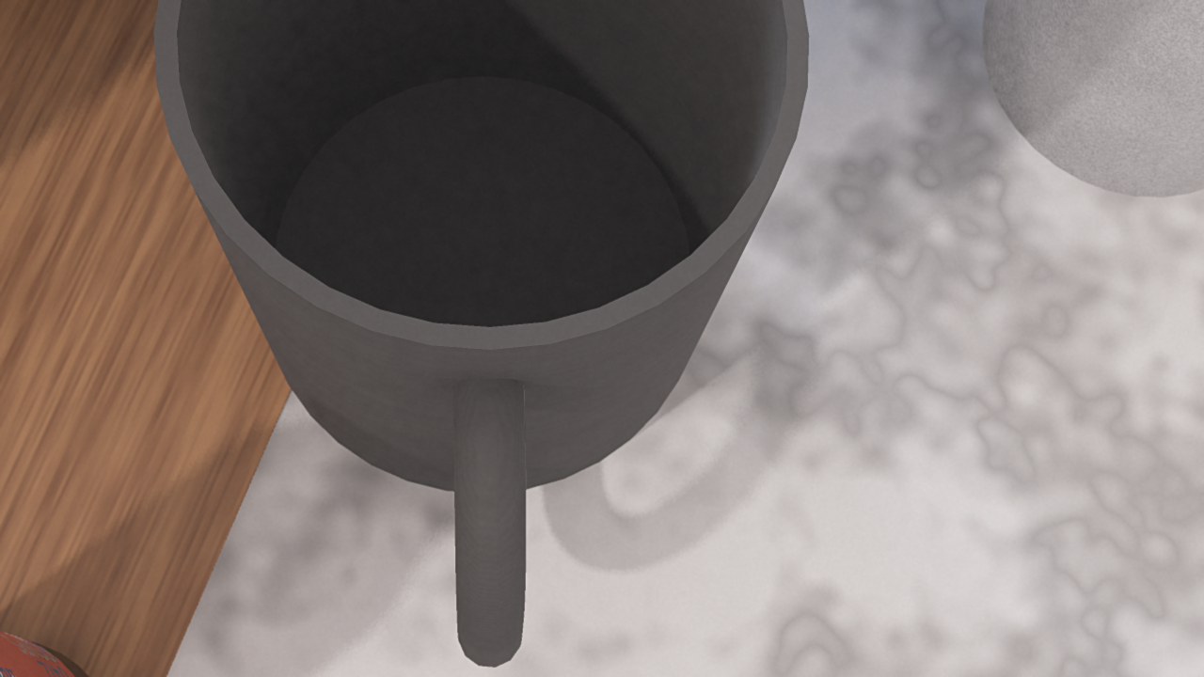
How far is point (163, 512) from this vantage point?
308mm

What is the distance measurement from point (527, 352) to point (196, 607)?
12.4cm

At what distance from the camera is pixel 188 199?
1.066 feet

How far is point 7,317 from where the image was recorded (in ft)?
1.037

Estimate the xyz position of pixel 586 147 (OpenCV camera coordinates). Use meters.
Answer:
(-0.003, -0.039, 0.330)

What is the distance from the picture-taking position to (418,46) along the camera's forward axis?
0.313 metres

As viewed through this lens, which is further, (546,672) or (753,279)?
(753,279)

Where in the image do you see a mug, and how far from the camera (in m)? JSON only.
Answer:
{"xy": [483, 223], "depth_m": 0.324}

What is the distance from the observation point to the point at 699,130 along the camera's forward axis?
0.293 meters

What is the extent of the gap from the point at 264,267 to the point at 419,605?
11.6 cm

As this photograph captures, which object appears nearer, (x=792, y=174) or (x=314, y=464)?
(x=314, y=464)

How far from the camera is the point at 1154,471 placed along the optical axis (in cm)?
32.5

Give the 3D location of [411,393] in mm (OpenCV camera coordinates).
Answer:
(-28, 8, 238)

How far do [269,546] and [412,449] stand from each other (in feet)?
0.152

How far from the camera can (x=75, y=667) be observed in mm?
295

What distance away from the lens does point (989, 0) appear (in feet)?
1.139

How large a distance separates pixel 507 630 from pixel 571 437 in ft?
0.171

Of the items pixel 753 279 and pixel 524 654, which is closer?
pixel 524 654
